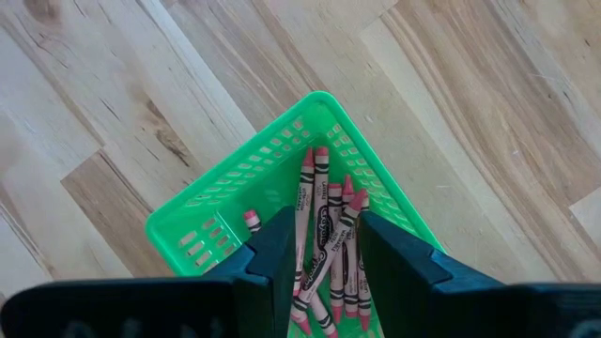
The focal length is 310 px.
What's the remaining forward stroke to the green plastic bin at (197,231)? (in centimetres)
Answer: Close to 5.7cm.
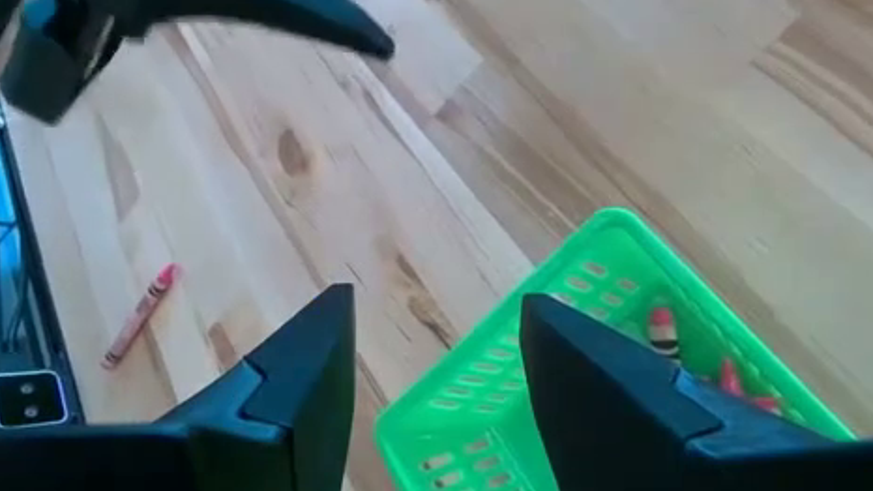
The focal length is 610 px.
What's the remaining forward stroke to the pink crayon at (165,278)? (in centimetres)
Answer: Close to 25.0cm.
